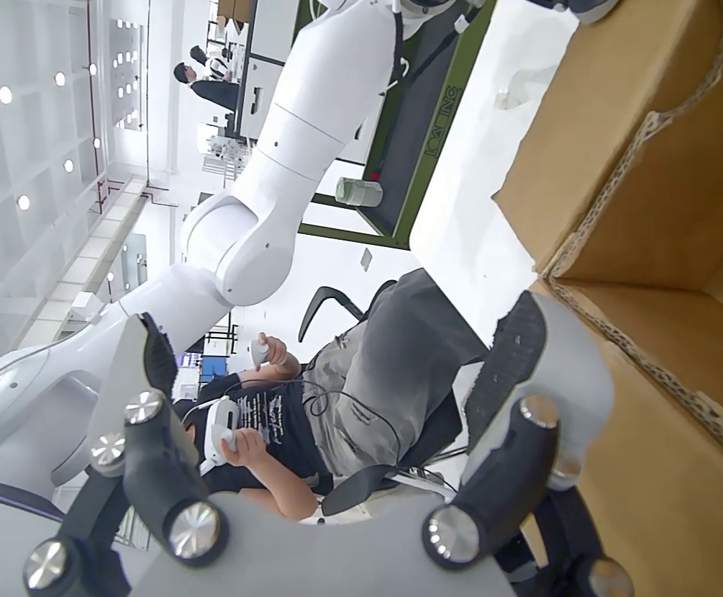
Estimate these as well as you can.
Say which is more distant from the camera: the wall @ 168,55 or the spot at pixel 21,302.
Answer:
wall @ 168,55
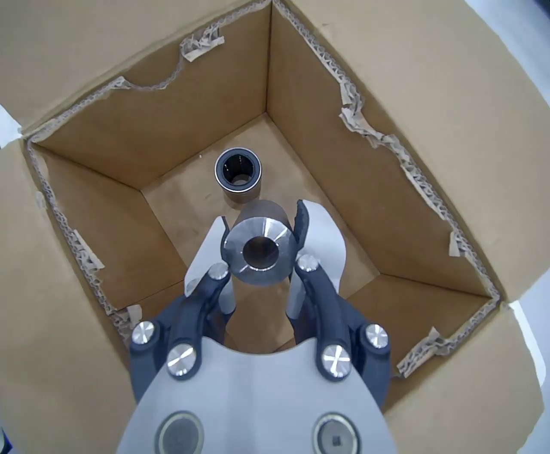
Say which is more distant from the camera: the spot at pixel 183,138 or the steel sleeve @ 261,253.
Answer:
spot at pixel 183,138
